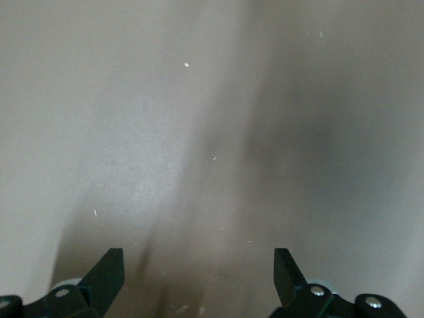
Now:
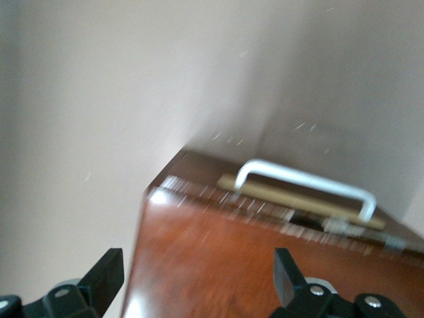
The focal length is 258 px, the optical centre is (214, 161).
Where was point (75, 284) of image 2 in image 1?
on the gripper
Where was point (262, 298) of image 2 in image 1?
out of view
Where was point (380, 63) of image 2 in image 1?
[288, 228]
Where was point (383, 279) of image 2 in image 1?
out of view
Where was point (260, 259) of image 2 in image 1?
out of view
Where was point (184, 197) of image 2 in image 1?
out of view
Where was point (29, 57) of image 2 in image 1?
out of view
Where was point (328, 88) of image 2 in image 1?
[221, 260]
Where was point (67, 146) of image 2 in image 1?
out of view
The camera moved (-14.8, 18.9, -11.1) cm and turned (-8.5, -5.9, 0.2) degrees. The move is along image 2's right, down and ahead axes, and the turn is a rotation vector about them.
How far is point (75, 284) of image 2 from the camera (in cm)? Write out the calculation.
Same point in image 1: it moves with the camera, so can't triangulate
Depth by eye: about 11.5 cm
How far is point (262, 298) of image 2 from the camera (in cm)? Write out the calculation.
Same point in image 1: out of view, so can't triangulate
Depth by eye: about 27.7 cm
